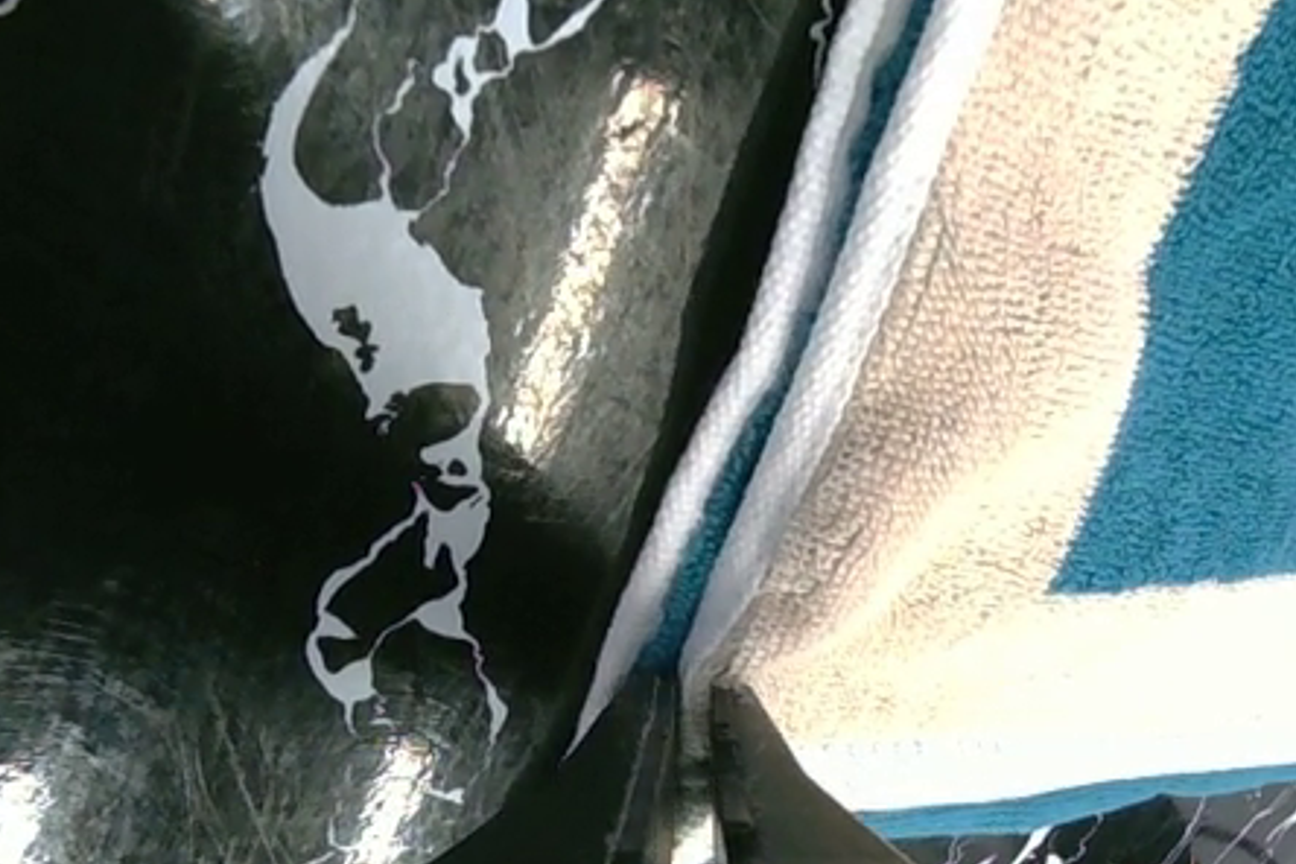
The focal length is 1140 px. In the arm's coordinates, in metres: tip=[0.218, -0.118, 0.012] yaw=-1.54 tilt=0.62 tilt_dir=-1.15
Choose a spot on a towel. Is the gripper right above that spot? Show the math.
Towel: pixel (1215, 430)
Going straight down, the gripper lands at: (676, 689)
Gap right in the picture ≈ 0.098 m
Gap up in the picture ≈ 0.013 m
Picture right, in the arm's axes = (cos(yaw), sin(yaw)) = (cos(-1.54), sin(-1.54)) = (0.031, -1.000)
Picture up, in the arm's axes = (-sin(yaw), cos(yaw)) = (1.000, 0.031)
Move = gap right × picture right + gap up × picture up = 0.098 × (0.031, -1.000) + 0.013 × (1.000, 0.031) = (0.016, -0.098) m
Target = tip + move = (0.218, -0.118) + (0.016, -0.098) = (0.234, -0.216) m
Length of the move = √(0.016² + (-0.098)²) = 0.099 m
Lined up (within 0.02 m)? 0.099 ≥ 0.02, so no
